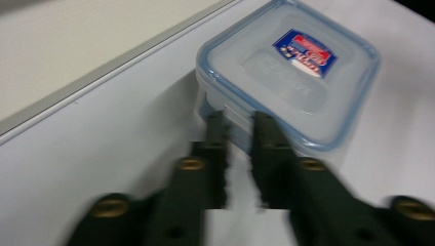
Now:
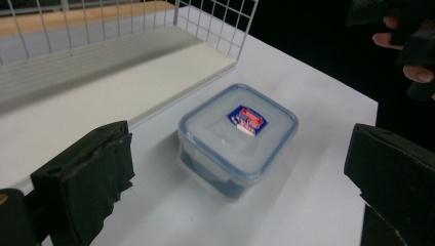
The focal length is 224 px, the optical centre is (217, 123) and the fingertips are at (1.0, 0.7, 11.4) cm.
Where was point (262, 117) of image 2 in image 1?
[327, 48]
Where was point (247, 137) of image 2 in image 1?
[310, 80]
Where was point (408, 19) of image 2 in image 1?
out of view
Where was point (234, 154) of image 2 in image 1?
[290, 107]
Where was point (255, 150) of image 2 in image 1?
[325, 101]
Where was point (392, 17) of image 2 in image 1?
out of view
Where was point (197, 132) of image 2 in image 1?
[227, 71]
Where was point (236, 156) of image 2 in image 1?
[294, 110]
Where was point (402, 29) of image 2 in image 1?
out of view
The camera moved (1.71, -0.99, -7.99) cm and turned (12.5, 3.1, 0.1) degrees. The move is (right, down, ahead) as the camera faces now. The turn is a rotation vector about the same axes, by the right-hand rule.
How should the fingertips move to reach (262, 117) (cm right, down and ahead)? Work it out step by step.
Match in image 1: (327, 48)
Lens distortion: small
Without the rotation = (327, 48) rotated by (-12.5, -3.1, -0.1) degrees = (308, 100)
Disparity in x = 308 - 262 = 46 px
Pixels from centre = 308 - 217 = 91 px
Depth = (focal length * move right - pixels from centre * move ahead) / disparity = (224 * 1.71 - 91 * (-7.99)) / 46 = (383.04 - (-727.09)) / 46 = 1110.13 / 46 = 24.1 cm
Right of the camera = (x - centre x) * depth / focal length = (262 - 217) * 24.1 / 224 = 4.8 cm
Down from the camera = (y - centre y) * depth / focal length = (117 - 123) * 24.1 / 224 = -0.6 cm
From the fingertips = (right, down, depth) - fingertips = (4.8, -0.6, 24.1) - (1.0, 0.7, 11.4) = (3.8, -1.3, 12.7) cm
Would closing now pinch that exact spot? no
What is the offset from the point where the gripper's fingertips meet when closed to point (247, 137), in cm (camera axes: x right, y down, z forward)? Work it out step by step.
Match in image 1: (310, 80)
Lens distortion: small
Without the rotation = (310, 80) rotated by (-12.5, -3.1, -0.1) degrees = (295, 130)
Disparity in x = 295 - 247 = 48 px
Pixels from centre = 295 - 217 = 78 px
Depth = (focal length * move right - pixels from centre * move ahead) / disparity = (224 * 1.71 - 78 * (-7.99)) / 48 = (383.04 - (-623.22)) / 48 = 1006.26 / 48 = 21.0 cm
Right of the camera = (x - centre x) * depth / focal length = (247 - 217) * 21.0 / 224 = 2.8 cm
Down from the camera = (y - centre y) * depth / focal length = (137 - 123) * 21.0 / 224 = 1.3 cm
From the fingertips = (right, down, depth) - fingertips = (2.8, 1.3, 21.0) - (1.0, 0.7, 11.4) = (1.8, 0.6, 9.6) cm
Would closing now pinch that exact spot? no
